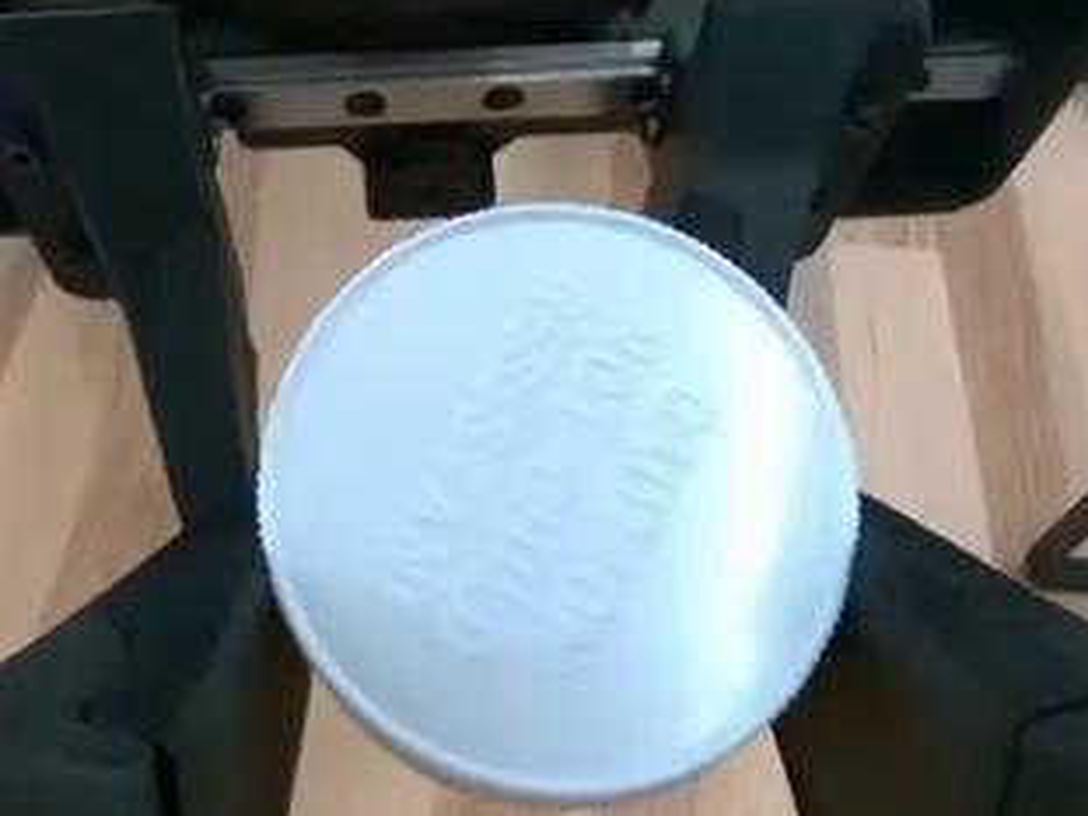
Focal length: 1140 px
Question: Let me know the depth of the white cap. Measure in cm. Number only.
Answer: 8.2

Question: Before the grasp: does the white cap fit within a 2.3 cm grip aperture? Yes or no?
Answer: no

